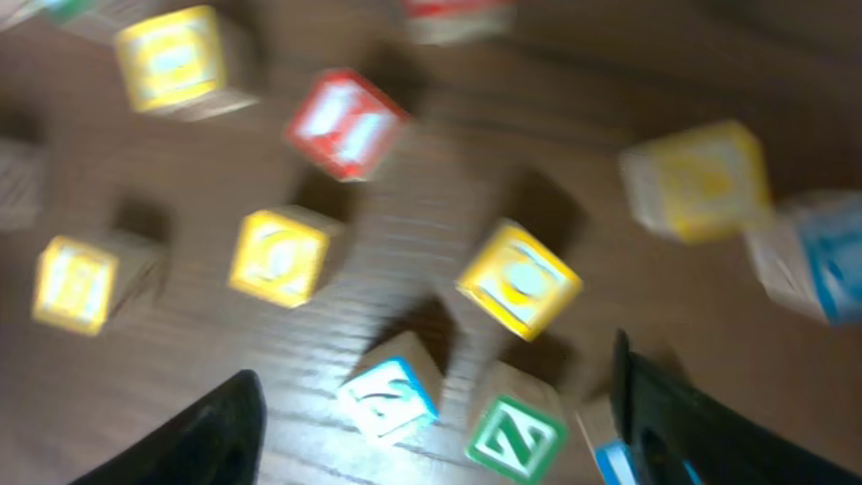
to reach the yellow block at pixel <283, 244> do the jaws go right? no
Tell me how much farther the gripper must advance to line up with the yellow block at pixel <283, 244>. about 0.075 metres
